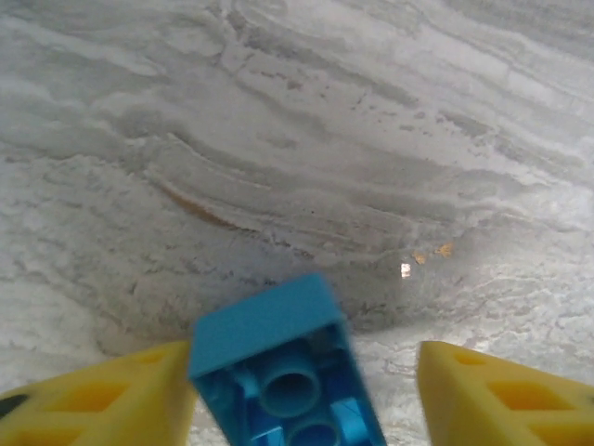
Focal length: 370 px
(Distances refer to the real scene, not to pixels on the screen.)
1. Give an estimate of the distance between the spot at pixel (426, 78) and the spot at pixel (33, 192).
3.5 inches.
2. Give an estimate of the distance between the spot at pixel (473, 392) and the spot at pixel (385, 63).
2.7 inches.
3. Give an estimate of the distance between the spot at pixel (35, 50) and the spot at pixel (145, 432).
2.9 inches.
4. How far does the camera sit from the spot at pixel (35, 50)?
2.6 inches.
